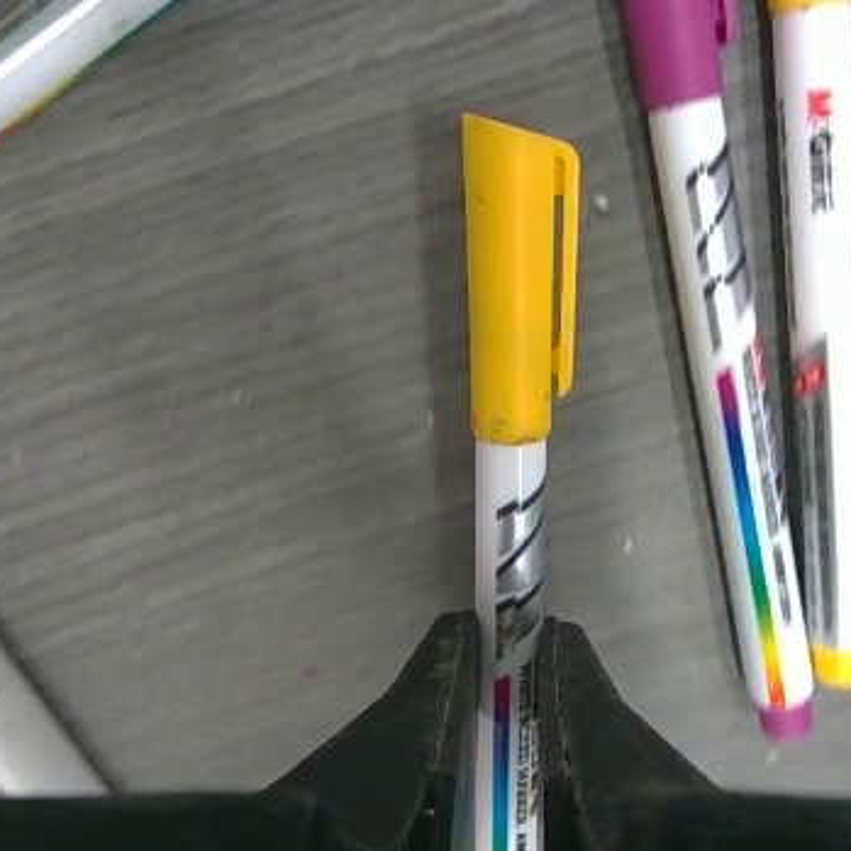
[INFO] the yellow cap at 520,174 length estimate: 3.9 cm.
